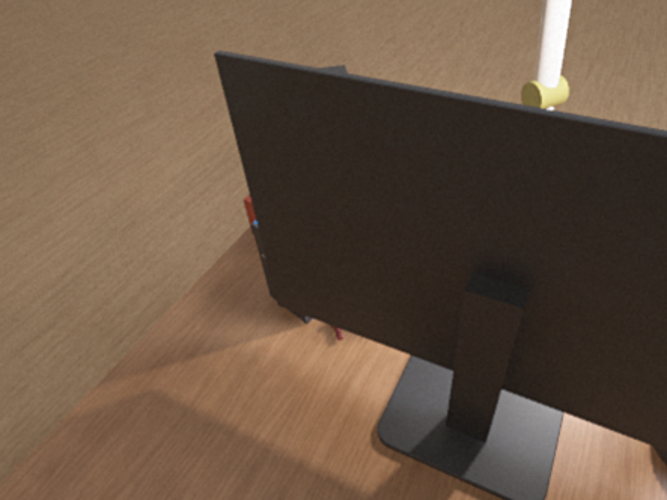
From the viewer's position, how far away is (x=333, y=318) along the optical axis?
2.150 feet

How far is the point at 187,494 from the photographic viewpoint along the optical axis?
0.629 metres

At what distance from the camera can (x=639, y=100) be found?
2.377 metres

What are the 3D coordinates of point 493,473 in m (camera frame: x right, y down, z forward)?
(0.196, 0.273, 0.596)

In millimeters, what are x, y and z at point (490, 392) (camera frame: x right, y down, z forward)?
(176, 160, 546)

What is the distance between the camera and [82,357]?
1555 millimetres

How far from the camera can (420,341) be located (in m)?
0.593

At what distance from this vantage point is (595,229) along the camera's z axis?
37.9cm

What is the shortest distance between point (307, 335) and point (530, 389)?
0.353 meters

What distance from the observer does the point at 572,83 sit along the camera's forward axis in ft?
8.362

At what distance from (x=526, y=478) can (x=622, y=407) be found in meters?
0.160

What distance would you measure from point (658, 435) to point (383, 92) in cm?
45.1

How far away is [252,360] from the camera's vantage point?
761 millimetres

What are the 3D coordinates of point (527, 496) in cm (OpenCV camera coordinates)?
(23.0, 29.1, 57.4)

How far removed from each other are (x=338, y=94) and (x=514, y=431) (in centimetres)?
48.2

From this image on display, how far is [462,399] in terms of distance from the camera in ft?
1.914
